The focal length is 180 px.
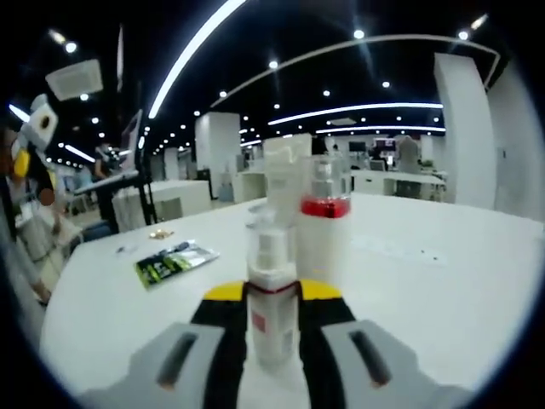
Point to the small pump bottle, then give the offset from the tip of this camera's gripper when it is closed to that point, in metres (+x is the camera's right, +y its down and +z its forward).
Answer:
(272, 296), offset (-0.012, -0.001, -0.033)

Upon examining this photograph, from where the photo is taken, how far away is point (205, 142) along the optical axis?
4.54 meters

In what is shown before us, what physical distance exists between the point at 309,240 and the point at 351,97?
16.967 ft

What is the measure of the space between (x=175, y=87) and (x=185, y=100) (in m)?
0.79

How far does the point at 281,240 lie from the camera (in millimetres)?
95

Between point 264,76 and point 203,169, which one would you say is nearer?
point 264,76

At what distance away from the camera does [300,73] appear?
9.870 ft

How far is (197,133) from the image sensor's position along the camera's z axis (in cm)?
474.9

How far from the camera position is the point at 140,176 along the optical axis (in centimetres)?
54.8

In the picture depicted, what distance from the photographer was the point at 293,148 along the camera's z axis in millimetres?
161

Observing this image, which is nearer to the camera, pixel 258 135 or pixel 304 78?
pixel 304 78

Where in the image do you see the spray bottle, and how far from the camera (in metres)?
[324,223], 0.132 metres

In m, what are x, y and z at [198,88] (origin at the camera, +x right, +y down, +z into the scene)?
(-1.663, -2.592, 3.163)

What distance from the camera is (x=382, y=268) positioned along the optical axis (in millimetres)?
237

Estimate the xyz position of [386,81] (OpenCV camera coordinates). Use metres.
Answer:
(2.464, -2.653, 2.612)

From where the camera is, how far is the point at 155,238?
40.6 centimetres

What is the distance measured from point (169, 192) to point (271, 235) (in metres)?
2.00

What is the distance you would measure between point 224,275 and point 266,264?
0.20 meters

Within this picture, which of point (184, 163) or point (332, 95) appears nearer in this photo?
point (332, 95)
